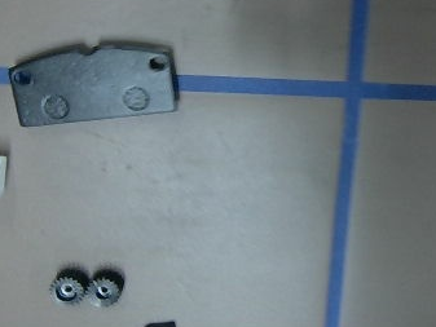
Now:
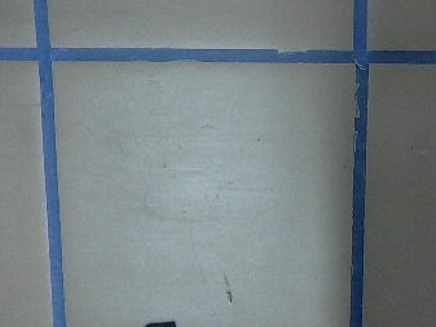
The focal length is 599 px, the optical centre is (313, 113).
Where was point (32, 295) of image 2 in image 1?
out of view
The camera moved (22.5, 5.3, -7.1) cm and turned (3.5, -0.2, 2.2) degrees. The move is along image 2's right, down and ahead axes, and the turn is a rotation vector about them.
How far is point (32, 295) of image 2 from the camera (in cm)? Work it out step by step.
Match in image 1: out of view, so can't triangulate
Depth ≈ 48.2 cm
